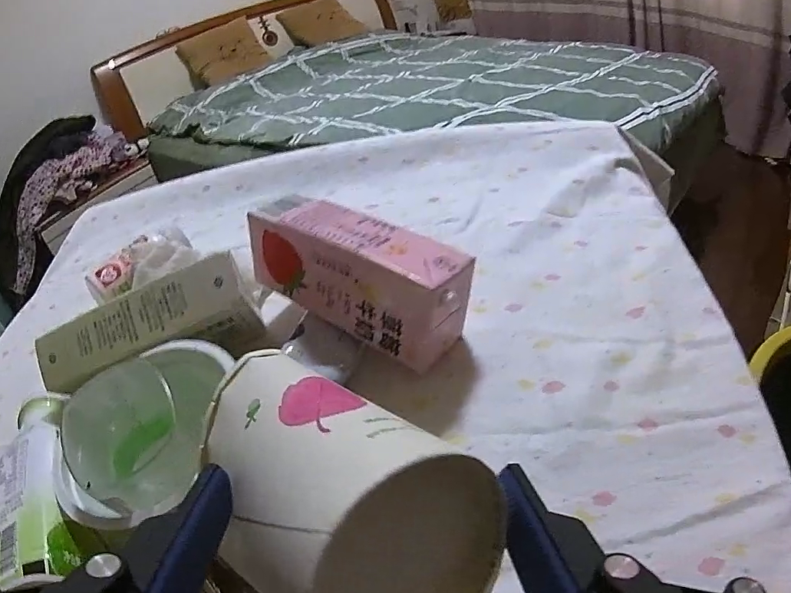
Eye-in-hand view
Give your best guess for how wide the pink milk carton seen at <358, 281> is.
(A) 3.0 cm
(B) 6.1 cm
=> B
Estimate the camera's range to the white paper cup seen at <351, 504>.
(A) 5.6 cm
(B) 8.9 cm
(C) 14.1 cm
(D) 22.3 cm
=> B
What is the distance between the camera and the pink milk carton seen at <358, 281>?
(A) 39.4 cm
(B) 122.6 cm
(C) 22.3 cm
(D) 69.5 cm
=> C
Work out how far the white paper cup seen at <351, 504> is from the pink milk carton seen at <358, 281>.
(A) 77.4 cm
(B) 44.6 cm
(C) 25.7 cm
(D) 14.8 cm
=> D
